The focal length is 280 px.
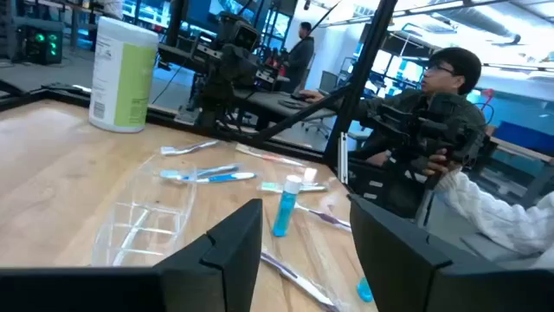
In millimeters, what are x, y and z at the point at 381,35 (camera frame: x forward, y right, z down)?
(715, 262, -315)

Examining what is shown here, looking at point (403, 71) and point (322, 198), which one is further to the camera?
point (403, 71)

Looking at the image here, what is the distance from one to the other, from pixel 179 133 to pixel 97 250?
42.9 cm

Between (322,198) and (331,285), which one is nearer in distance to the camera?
(331,285)

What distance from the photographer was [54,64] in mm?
3947

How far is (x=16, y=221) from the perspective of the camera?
0.984 feet

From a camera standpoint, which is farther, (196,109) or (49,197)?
(196,109)

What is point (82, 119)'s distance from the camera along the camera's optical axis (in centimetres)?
59.1

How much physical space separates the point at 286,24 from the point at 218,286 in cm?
489.2

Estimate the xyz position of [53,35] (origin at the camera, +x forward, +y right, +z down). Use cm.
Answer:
(382.0, -311.4, -170.1)

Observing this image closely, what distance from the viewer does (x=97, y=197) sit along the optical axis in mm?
376

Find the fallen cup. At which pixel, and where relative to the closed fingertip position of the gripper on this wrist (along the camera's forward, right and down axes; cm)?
[142,223], offset (24.7, -18.5, 6.3)

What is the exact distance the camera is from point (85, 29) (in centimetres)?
440.6

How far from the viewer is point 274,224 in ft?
1.390

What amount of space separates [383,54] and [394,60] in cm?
21.3

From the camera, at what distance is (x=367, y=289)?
13.84 inches

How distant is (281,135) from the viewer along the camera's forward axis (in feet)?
2.954

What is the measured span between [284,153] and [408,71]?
4965 millimetres
